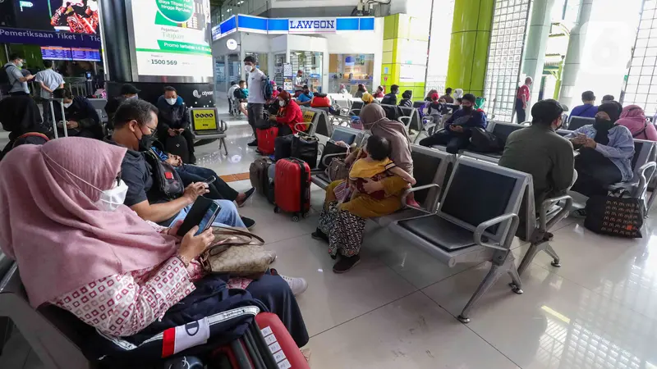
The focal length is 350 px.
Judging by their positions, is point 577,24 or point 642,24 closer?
point 642,24

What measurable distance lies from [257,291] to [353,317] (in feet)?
2.89

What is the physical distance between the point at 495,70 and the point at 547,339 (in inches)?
355

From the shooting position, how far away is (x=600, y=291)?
8.47 ft

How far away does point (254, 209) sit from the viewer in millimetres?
3996

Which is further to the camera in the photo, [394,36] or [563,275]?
[394,36]

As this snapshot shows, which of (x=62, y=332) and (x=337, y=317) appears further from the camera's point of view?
(x=337, y=317)

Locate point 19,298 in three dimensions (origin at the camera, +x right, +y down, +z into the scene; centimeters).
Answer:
(-94, 35, 107)

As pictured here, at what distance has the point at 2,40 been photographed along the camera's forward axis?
13.7 m

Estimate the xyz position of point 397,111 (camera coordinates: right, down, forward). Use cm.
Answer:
(142, -151, 721)

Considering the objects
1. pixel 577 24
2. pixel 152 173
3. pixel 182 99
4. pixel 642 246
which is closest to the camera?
pixel 152 173

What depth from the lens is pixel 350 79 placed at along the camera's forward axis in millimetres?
17250

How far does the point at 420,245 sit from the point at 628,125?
367 cm

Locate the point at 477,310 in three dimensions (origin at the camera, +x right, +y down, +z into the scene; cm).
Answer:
(100, 85, 236)

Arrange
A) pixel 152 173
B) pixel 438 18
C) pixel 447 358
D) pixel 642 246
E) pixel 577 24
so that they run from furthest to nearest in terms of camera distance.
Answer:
1. pixel 438 18
2. pixel 577 24
3. pixel 642 246
4. pixel 152 173
5. pixel 447 358

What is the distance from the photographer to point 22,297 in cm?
107

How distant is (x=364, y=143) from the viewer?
3.61m

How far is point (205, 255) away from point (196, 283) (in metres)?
0.13

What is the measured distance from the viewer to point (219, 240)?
176 centimetres

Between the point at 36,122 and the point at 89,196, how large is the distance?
3004 millimetres

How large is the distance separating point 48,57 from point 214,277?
1871cm

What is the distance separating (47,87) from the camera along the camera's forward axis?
891 cm

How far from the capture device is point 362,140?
12.3ft
